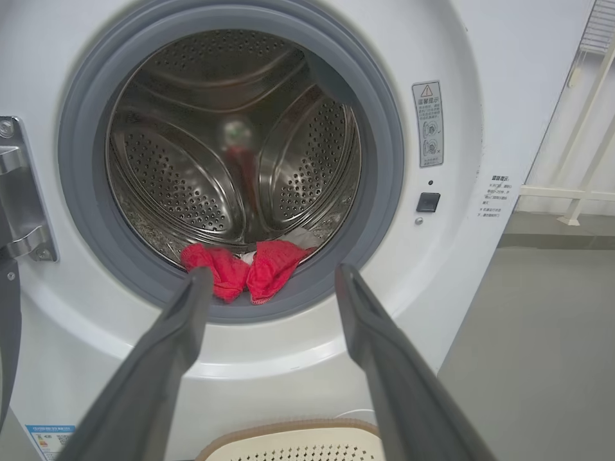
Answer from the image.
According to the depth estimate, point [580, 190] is 1.596 meters from the camera.
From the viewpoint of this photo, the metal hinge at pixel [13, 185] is 0.245 meters away.
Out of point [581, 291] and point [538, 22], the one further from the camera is point [581, 291].
